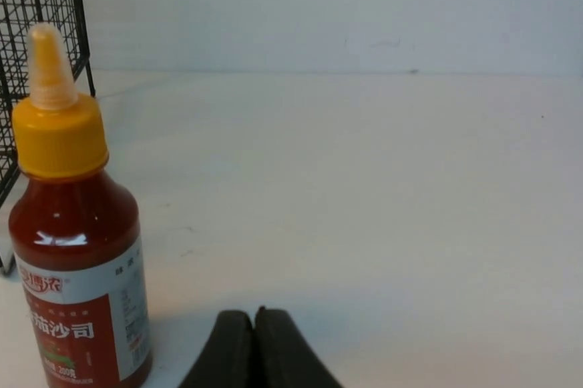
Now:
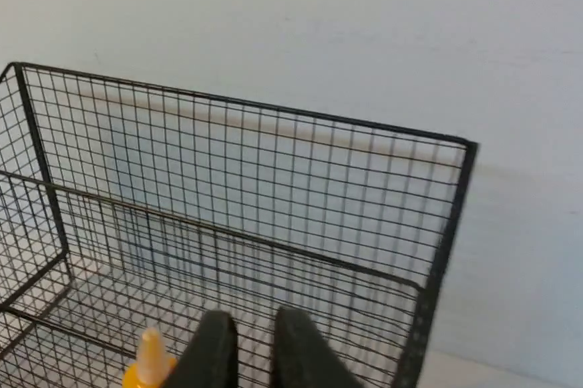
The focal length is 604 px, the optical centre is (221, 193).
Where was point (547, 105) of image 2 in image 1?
out of view
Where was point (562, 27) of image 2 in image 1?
out of view
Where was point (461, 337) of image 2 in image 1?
[135, 50]
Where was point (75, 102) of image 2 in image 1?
out of view
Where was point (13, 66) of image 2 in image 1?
out of view
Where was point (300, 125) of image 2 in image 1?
out of view
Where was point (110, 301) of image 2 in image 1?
out of view
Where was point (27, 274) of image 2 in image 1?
out of view
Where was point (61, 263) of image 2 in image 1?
out of view
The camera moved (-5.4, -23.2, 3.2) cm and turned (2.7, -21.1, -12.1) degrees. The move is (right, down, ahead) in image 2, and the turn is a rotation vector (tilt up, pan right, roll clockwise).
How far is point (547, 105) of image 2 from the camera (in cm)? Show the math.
In image 1: out of view, so can't triangulate
Estimated depth ≈ 39.5 cm
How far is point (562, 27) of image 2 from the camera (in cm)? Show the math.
In image 1: out of view, so can't triangulate
Estimated depth ≈ 36.4 cm
